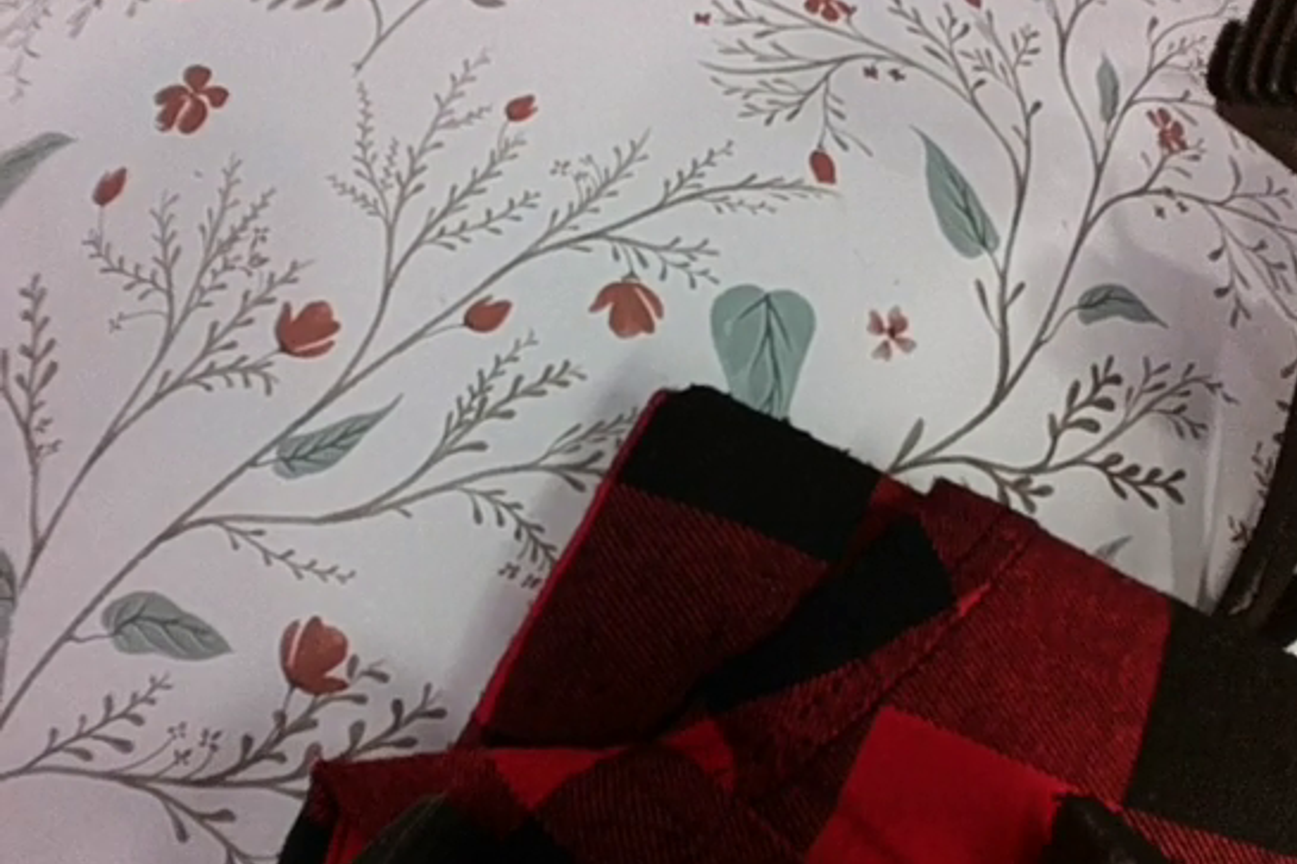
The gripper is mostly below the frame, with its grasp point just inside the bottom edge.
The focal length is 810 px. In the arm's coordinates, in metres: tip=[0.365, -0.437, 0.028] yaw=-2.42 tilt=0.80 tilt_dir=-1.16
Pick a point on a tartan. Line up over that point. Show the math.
Tartan: pixel (786, 724)
Where the gripper would land: (756, 844)
Offset right in the image ≈ 0.005 m
Offset up in the image ≈ 0.016 m
Image right, in the arm's axes = (cos(yaw), sin(yaw)) = (cos(-2.42), sin(-2.42)) = (-0.751, -0.661)
Image up, in the arm's axes = (-sin(yaw), cos(yaw)) = (0.661, -0.751)
Move = offset right × image right + offset up × image up = 0.005 × (-0.751, -0.661) + 0.016 × (0.661, -0.751) = (0.007, -0.015) m
New position = tip + move = (0.365, -0.437) + (0.007, -0.015) = (0.372, -0.452) m
Distance to move = √(0.007² + (-0.015)²) = 0.017 m
Already lined up (within 0.02 m)? 0.017 < 0.02, so yes
